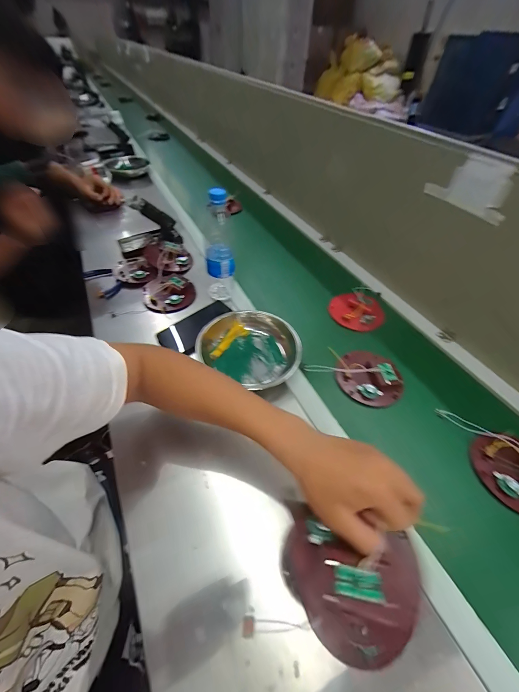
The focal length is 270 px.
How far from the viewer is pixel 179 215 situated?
55.10 inches

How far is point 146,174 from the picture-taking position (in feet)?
3.745

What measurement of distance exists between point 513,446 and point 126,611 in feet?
2.147

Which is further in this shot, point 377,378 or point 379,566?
point 377,378

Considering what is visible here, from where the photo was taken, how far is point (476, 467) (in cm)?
41.7

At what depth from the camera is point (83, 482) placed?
44.3 cm

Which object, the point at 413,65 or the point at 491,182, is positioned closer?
the point at 491,182

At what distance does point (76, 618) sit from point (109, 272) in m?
0.658

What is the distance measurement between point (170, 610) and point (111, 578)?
0.407 m

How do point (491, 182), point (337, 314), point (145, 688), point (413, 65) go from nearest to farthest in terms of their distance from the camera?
point (145, 688), point (491, 182), point (337, 314), point (413, 65)

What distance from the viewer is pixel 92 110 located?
6.471 ft

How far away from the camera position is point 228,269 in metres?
0.583

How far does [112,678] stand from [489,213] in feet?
2.972

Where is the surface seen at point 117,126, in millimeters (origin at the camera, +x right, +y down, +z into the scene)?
(-723, -1112, 1383)

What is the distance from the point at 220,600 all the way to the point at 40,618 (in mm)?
521

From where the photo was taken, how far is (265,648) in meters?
0.283

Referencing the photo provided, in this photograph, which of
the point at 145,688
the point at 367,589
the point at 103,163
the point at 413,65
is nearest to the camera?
the point at 367,589

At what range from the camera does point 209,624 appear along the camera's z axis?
622 millimetres

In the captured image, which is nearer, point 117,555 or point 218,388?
point 218,388

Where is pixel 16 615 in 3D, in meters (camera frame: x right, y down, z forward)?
(-0.212, 0.234, 0.233)

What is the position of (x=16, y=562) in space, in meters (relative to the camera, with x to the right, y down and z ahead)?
(-0.205, 0.182, 0.225)

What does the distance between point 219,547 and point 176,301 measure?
65.7 centimetres

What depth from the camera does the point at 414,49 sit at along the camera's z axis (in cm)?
97.4
